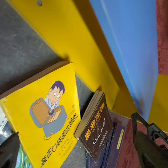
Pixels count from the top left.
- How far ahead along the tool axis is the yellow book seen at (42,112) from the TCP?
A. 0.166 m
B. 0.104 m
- B.
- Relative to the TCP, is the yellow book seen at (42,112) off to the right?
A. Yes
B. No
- B.
